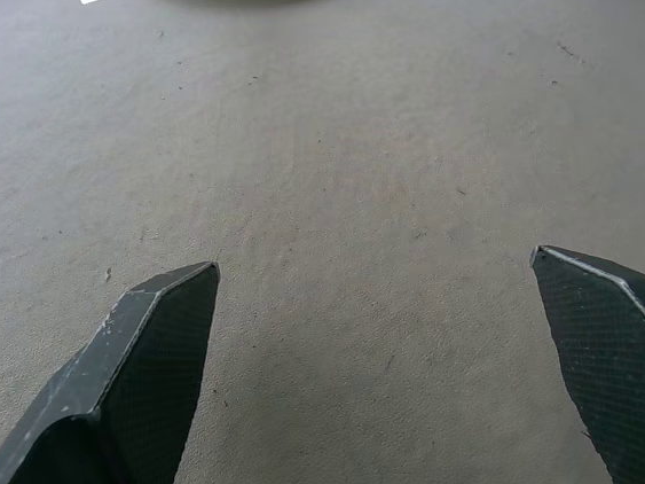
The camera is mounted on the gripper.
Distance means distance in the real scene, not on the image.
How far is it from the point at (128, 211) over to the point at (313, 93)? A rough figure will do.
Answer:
0.08 m
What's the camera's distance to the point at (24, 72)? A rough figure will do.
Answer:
0.17 m
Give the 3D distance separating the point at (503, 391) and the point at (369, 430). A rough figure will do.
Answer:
0.03 m
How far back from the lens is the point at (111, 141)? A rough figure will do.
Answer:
0.15 m
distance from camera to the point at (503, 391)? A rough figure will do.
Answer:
0.10 m
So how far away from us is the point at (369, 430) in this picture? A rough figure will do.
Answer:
0.10 m
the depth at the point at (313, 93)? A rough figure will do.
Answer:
0.16 m
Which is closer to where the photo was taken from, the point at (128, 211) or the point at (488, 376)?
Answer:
the point at (488, 376)
